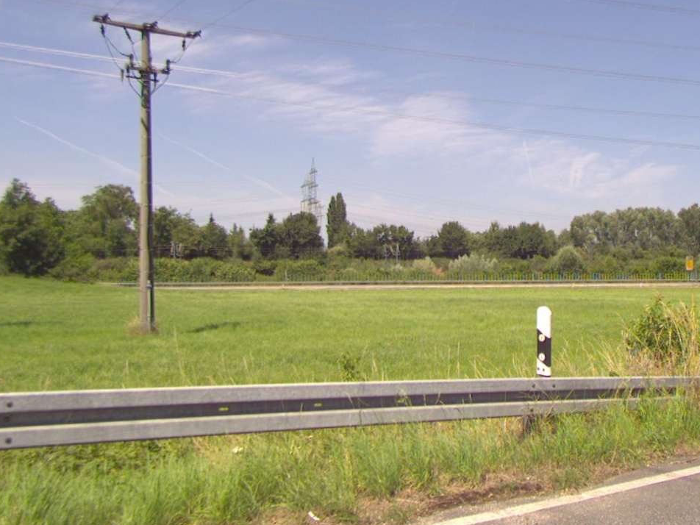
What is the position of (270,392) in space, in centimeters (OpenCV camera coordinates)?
(-183, 298, 1770)

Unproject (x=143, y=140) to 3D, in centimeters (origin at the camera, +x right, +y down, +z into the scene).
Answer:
(-924, -535, 3440)

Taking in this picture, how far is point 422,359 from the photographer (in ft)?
73.1

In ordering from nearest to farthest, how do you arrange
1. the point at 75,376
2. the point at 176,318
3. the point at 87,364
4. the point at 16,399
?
the point at 16,399 → the point at 75,376 → the point at 87,364 → the point at 176,318

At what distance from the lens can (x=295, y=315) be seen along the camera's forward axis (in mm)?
44020

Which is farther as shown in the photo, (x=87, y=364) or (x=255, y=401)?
(x=87, y=364)

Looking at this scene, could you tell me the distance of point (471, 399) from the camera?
52.9ft

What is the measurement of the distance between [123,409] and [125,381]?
14.3 feet

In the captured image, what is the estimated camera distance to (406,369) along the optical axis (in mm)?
21020

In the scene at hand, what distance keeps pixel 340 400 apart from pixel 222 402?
261 cm

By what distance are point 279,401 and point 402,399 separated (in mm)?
2753

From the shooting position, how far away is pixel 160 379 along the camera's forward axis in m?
19.6

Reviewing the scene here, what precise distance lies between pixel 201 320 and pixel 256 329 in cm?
534

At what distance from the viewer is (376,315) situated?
4439 cm

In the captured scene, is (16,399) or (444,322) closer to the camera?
(16,399)

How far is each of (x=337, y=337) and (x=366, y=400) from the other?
14.7m

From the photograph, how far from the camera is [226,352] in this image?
24537 millimetres

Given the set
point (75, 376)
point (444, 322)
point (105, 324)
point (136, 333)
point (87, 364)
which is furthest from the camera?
point (105, 324)

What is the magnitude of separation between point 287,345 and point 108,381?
28.1 ft

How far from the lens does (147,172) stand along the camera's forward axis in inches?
1351

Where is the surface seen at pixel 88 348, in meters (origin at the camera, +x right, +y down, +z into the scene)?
(-9.67, 3.10, 28.56)

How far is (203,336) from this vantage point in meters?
32.4

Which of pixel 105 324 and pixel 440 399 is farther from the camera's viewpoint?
pixel 105 324
